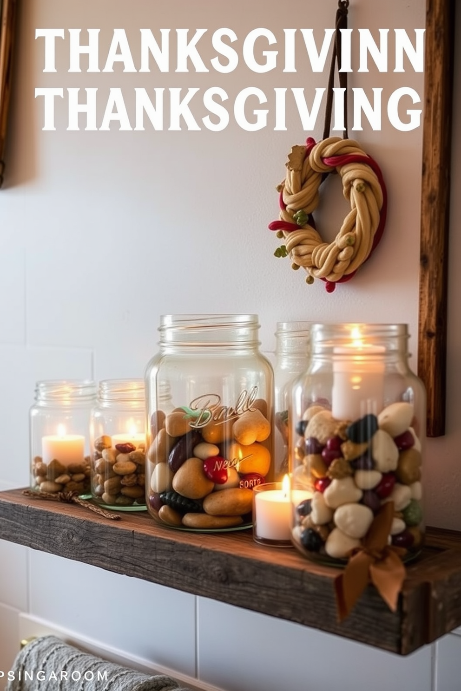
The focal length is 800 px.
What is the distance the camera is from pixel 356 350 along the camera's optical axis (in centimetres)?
74

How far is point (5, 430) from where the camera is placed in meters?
1.37

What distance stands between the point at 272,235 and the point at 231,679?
0.59 meters

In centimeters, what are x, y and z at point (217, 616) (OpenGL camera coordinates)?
(-2, -37, -108)

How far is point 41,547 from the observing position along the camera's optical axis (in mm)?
978

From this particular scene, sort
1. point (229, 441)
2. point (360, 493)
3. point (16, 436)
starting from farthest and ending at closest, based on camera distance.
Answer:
point (16, 436), point (229, 441), point (360, 493)

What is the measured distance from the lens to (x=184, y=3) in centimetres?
110

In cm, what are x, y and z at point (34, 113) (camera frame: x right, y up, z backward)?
(-32, 38, -130)

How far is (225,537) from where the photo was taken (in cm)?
83

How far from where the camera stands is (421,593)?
0.66 m

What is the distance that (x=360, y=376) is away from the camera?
726mm

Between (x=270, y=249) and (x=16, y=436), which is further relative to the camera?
(x=16, y=436)

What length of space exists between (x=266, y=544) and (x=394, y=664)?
0.24m

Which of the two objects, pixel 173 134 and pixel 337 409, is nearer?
pixel 337 409

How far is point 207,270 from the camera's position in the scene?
3.56 ft

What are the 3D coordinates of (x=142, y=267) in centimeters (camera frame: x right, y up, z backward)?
(-13, 11, -116)

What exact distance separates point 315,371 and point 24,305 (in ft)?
2.32

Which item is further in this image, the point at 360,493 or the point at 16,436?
the point at 16,436

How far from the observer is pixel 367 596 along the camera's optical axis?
663mm

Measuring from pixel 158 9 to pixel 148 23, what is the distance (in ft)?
0.08

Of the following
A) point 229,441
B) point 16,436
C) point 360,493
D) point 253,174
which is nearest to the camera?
point 360,493

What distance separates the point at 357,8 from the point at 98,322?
0.57 metres

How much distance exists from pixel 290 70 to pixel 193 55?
0.17m
